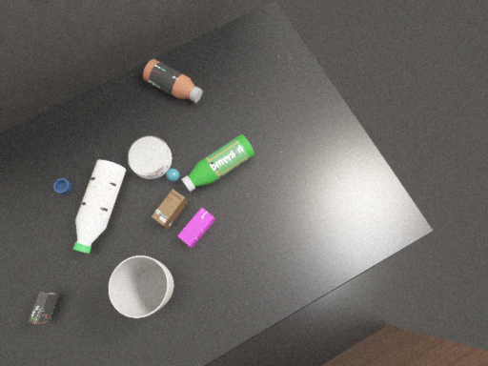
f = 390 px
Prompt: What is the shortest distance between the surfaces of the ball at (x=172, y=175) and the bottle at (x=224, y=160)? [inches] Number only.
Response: 0.5

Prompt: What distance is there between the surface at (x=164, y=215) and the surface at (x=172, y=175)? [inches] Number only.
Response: 3.4

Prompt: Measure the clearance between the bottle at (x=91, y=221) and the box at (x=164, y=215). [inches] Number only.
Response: 3.3

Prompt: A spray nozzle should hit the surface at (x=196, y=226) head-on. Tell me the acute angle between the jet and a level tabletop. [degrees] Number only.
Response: 89

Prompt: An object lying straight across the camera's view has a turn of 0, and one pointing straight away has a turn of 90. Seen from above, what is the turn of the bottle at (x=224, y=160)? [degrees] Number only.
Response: 35

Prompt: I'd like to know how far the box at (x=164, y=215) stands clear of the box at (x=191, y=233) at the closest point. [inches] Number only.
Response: 1.2

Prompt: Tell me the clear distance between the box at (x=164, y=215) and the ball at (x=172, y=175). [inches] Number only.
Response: 0.9

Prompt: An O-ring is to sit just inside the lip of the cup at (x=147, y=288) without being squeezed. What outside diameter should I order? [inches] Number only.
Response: 3.7

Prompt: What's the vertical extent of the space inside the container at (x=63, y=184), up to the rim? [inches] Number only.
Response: 0.5

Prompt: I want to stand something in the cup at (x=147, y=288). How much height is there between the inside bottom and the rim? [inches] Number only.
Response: 4.5

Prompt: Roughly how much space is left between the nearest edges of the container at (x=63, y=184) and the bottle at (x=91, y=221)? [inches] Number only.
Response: 1.9

